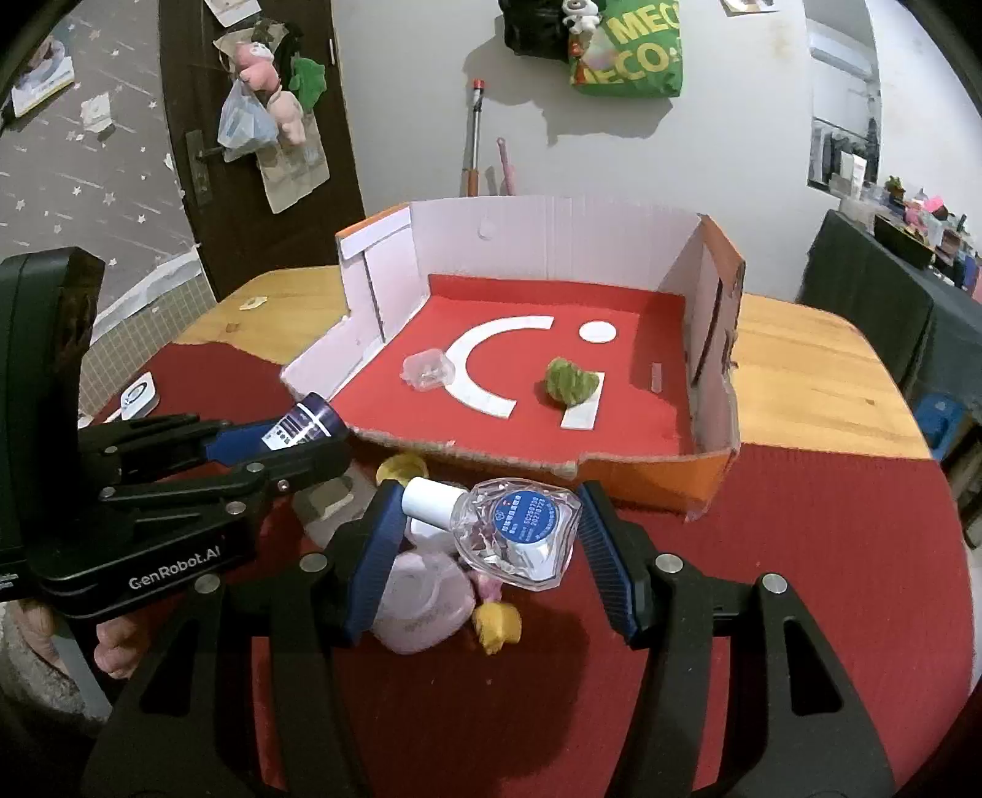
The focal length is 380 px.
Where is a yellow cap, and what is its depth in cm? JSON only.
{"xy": [398, 468], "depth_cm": 21.8}
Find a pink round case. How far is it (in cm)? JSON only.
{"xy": [425, 598], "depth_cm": 14.1}
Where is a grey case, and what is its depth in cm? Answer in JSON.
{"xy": [325, 501], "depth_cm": 19.1}
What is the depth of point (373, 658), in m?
0.139
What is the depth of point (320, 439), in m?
0.149
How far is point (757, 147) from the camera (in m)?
0.766
